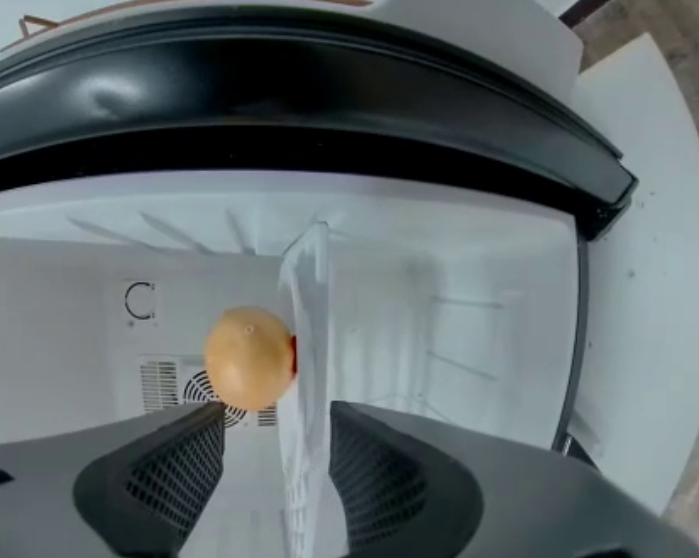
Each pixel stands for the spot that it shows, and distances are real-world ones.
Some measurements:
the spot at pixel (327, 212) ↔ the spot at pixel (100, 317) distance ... 0.285 metres
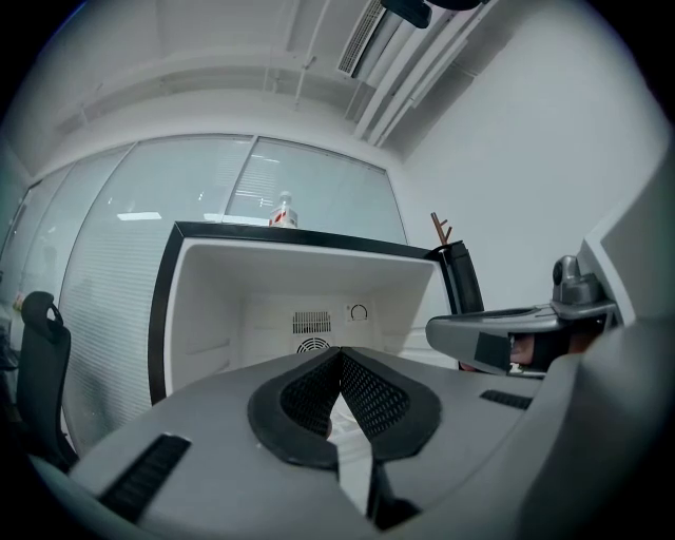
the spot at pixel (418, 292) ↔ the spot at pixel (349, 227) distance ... 0.663 metres
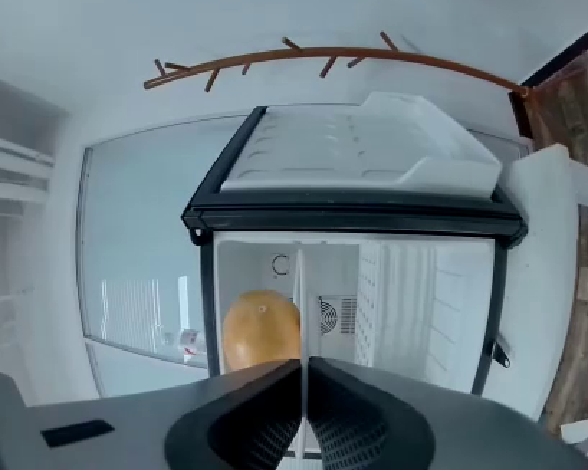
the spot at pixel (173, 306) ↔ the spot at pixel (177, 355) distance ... 0.233 metres
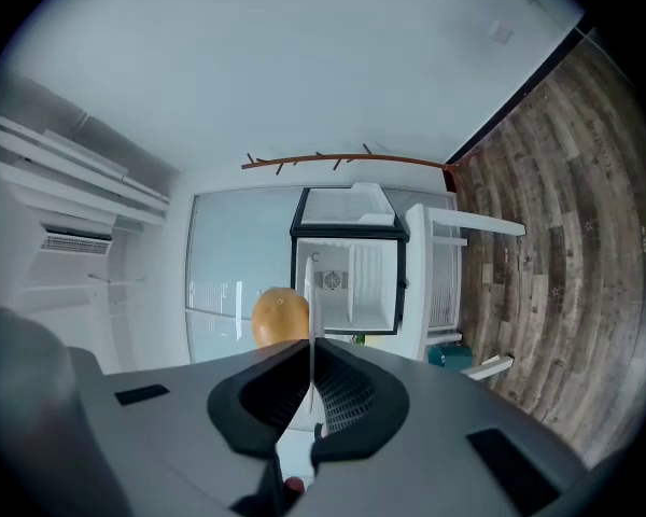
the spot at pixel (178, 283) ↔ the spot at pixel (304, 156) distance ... 1.508 metres
